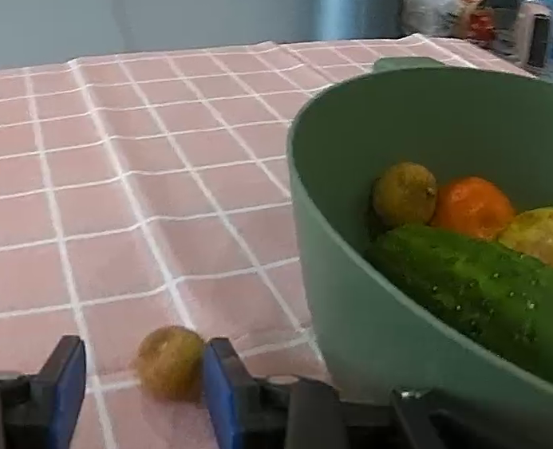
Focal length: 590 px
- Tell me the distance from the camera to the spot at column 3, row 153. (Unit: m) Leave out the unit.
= 0.315
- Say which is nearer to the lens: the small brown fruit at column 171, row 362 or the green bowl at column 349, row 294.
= green bowl
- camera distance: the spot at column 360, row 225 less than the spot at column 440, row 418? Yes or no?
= No
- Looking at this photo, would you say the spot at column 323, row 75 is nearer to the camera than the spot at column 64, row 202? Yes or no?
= No
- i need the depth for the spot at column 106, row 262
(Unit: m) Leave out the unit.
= 0.242
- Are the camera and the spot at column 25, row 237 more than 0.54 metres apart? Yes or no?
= No
